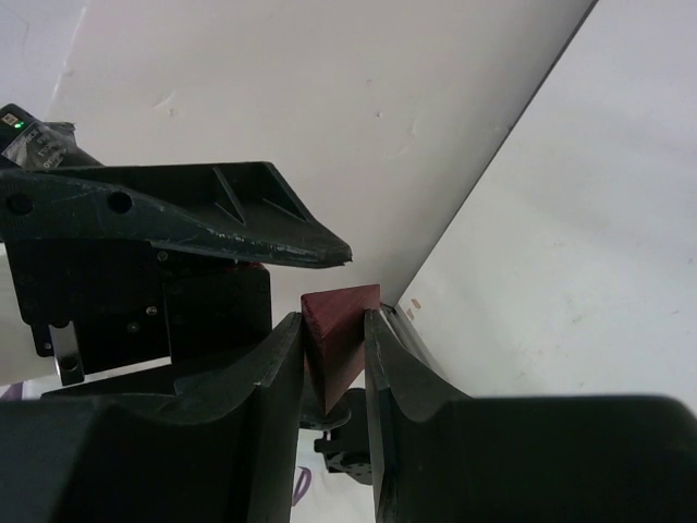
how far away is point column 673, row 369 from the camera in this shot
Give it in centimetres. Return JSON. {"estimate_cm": 33.2}
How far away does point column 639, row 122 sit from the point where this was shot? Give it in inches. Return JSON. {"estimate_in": 17.4}
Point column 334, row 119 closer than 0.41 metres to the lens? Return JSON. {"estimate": false}
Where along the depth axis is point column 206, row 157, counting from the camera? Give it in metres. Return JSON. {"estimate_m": 0.601}
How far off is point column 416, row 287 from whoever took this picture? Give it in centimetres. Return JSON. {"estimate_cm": 68.6}
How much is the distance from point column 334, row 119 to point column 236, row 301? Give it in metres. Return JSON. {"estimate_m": 0.482}
